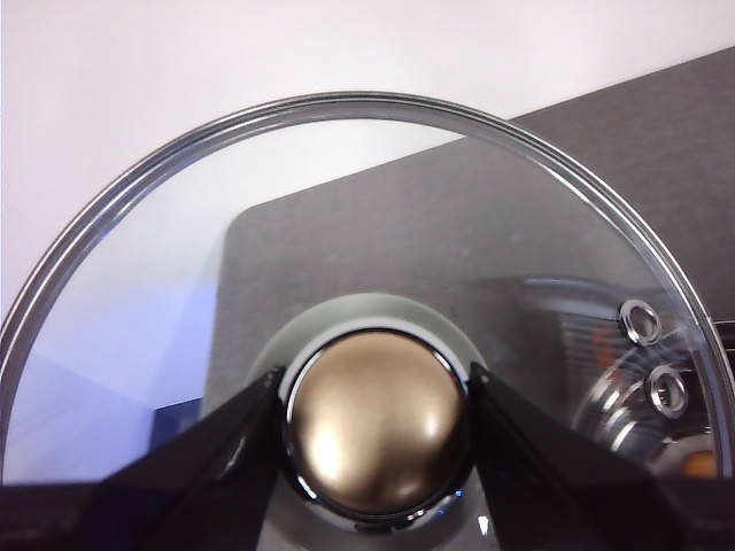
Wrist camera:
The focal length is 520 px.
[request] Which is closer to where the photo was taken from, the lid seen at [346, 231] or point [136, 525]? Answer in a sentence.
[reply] From the camera's viewpoint, the closer of the lid seen at [346, 231] and point [136, 525] is point [136, 525].
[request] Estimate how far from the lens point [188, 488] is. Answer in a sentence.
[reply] The image puts point [188, 488] at a depth of 7.8 cm.
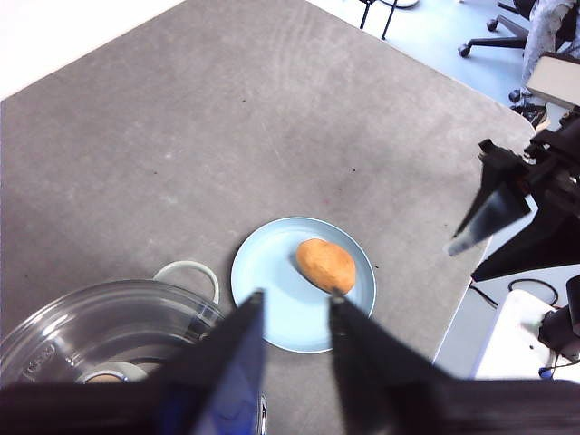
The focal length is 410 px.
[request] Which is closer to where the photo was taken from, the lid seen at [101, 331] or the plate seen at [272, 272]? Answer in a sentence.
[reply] From the camera's viewpoint, the closer of the lid seen at [101, 331] and the plate seen at [272, 272] is the lid.
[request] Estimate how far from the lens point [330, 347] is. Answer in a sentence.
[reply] The image puts point [330, 347] at a depth of 52.6 cm.
